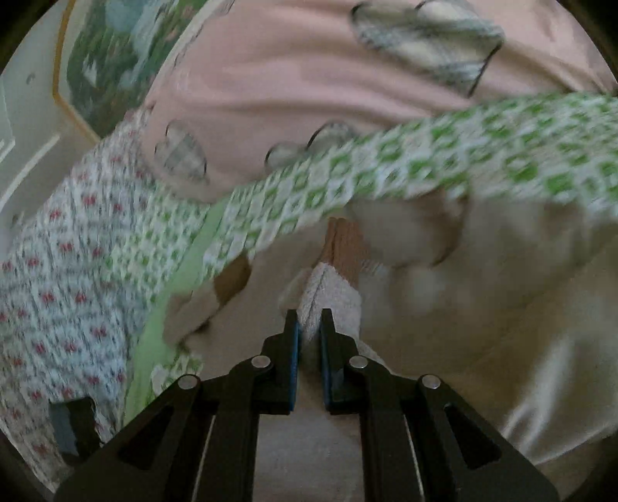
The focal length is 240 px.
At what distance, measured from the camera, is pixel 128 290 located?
0.544 meters

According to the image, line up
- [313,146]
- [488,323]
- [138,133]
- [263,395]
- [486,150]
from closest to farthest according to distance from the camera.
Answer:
[263,395] → [488,323] → [486,150] → [313,146] → [138,133]

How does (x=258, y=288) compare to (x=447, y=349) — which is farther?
(x=258, y=288)

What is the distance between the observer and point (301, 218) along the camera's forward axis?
34.5 centimetres

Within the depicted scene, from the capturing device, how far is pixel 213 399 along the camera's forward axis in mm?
64

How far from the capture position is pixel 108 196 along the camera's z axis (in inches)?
19.45

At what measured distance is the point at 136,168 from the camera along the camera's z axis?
1.880ft

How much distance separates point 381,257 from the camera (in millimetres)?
225

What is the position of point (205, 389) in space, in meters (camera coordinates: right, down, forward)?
(-0.035, 0.047, 0.067)

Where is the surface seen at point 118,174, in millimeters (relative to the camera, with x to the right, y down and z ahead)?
(-564, -240, 513)

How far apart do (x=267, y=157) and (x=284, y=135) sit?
0.221ft

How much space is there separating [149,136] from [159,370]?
0.589 m

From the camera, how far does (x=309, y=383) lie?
0.342 feet

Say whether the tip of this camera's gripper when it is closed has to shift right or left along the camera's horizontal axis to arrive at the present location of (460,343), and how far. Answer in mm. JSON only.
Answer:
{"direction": "right", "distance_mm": 113}

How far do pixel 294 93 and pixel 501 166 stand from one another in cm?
30.6

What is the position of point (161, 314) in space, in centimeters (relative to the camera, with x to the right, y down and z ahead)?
(-36.9, 15.1, 50.7)

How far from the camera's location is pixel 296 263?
0.276 m

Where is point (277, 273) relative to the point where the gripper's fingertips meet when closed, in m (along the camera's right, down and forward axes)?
(-0.037, -0.014, 0.159)

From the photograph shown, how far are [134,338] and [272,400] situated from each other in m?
0.689

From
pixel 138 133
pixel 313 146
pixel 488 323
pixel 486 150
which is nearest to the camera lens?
pixel 488 323

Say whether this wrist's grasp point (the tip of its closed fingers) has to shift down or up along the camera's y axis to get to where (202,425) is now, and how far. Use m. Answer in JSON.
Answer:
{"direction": "down", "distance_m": 0.019}

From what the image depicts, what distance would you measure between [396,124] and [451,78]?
120 mm

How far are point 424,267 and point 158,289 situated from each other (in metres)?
0.654

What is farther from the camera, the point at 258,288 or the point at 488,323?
the point at 258,288

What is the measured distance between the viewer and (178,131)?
43.7 centimetres

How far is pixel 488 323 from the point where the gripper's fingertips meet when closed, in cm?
13.4

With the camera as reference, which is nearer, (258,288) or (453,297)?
(453,297)
